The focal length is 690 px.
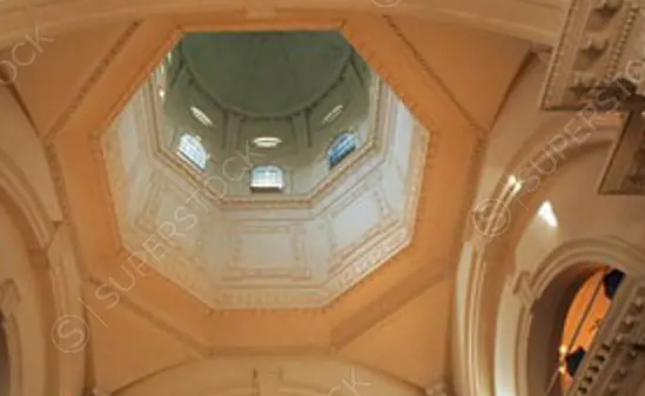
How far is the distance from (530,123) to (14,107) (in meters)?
6.99

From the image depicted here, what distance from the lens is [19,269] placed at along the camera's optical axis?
9.70 meters

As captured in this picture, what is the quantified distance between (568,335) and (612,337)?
2.75m

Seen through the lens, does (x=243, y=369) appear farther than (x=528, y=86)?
Yes

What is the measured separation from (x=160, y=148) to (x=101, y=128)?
3889 millimetres

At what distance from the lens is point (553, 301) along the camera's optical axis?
373 inches

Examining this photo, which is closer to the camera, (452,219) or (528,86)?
(528,86)

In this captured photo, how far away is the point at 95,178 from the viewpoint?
11083 mm

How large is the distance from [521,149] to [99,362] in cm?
823

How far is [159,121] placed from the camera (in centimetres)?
1450

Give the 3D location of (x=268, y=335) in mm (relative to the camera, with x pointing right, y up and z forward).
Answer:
(-1079, -2729, 13439)

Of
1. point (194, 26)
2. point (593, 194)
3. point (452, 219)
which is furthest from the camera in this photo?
point (452, 219)

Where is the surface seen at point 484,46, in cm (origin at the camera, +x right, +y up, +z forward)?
(220, 206, 983)

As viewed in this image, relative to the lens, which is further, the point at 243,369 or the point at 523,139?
the point at 243,369

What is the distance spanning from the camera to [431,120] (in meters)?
10.9

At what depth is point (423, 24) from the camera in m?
9.89

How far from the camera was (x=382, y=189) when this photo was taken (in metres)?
14.1

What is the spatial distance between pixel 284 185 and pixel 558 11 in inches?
424

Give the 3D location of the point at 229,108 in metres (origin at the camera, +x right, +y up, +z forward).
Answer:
(-2.64, 2.50, 19.43)

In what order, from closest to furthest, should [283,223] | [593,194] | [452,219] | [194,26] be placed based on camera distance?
[593,194] < [194,26] < [452,219] < [283,223]

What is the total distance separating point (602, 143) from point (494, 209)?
102 inches

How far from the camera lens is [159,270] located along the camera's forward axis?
1251cm

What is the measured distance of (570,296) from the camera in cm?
947
